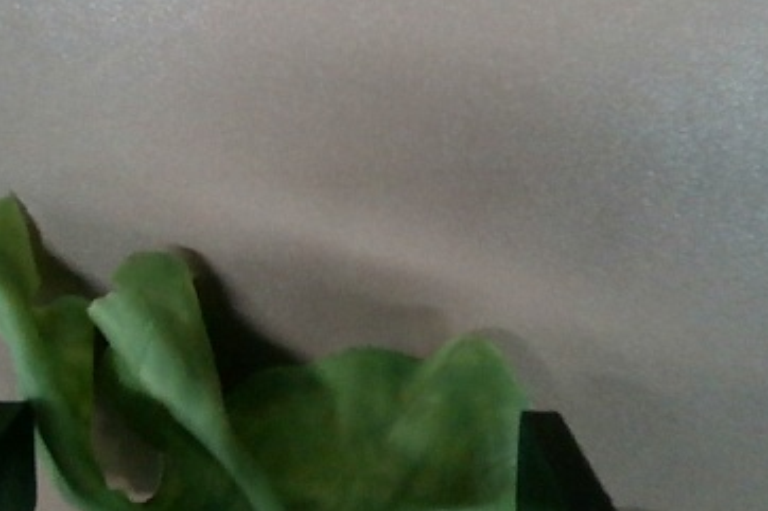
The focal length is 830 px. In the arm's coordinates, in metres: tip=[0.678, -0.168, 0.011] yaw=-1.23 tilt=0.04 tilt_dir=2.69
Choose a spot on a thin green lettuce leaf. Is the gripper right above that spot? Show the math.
Thin green lettuce leaf: at (348, 480)
Spot straight below the gripper: (277, 449)
Gap right in the picture ≈ 0.014 m
Gap up in the picture ≈ -0.002 m
Picture right, in the arm's axes = (cos(yaw), sin(yaw)) = (cos(-1.23), sin(-1.23)) = (0.334, -0.942)
Picture up, in the arm's axes = (-sin(yaw), cos(yaw)) = (0.942, 0.334)
Move = gap right × picture right + gap up × picture up = 0.014 × (0.334, -0.942) + (-0.002) × (0.942, 0.334) = (0.003, -0.014) m
New position = tip + move = (0.678, -0.168) + (0.003, -0.014) = (0.681, -0.182) m
Length of the move = √(0.003² + (-0.014)²) = 0.014 m
Lined up (within 0.02 m)? 0.014 < 0.02, so yes
